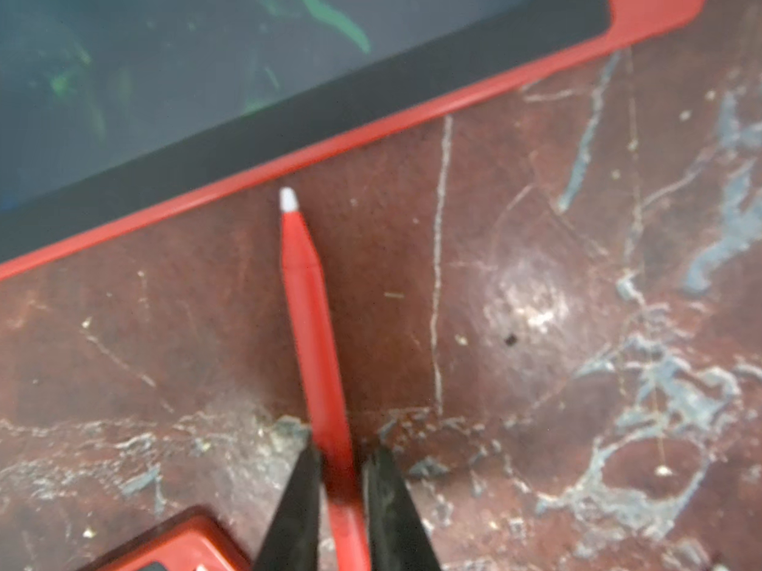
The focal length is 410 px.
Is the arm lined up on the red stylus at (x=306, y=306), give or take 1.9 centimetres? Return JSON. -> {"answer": false}
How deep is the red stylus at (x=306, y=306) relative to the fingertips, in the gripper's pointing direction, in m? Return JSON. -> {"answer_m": 0.007}
